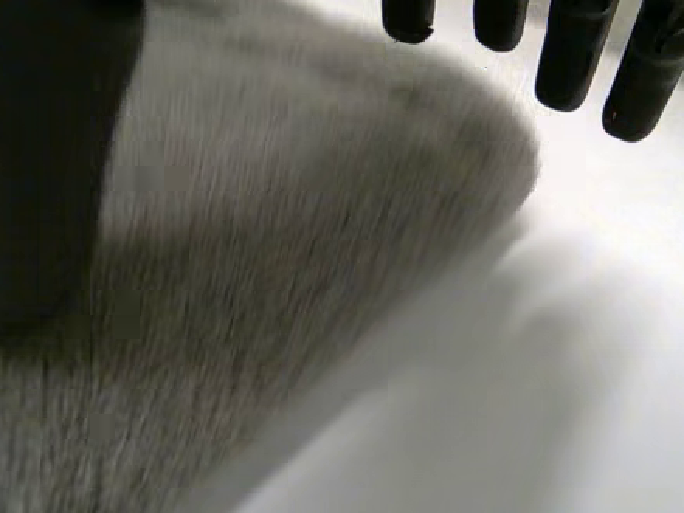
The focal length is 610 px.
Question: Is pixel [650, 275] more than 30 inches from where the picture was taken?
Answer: nope

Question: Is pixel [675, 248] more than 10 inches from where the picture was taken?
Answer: yep

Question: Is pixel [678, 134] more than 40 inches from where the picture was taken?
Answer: nope

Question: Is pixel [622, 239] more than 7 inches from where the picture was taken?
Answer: yep

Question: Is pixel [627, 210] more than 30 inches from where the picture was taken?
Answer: nope

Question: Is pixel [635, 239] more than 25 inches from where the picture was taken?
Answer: nope

